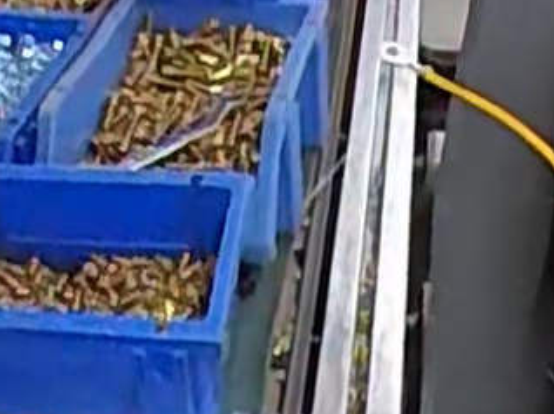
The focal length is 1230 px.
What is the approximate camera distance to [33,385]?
510 mm

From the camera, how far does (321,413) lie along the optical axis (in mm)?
567

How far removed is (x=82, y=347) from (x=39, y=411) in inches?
2.00

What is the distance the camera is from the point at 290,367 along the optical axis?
0.578 meters

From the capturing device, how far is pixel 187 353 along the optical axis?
1.569 ft

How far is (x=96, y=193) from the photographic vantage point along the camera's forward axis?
0.555 metres

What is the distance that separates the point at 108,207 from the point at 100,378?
0.090 meters

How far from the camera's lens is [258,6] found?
692 mm

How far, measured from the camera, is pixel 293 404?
0.572 m

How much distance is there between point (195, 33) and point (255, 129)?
96 mm

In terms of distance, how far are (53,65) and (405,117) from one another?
1.058 feet

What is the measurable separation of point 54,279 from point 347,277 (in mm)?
165

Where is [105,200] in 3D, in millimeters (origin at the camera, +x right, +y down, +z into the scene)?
(-77, -3, 555)

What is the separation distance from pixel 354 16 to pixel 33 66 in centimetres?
29.5

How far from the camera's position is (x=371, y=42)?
2.841ft

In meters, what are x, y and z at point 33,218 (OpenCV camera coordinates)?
(-0.111, 0.005, 0.567)

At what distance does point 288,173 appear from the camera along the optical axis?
1.992 ft

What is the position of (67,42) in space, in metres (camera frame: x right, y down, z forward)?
(-0.118, -0.092, 0.684)

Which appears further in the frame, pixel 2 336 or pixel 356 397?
pixel 356 397
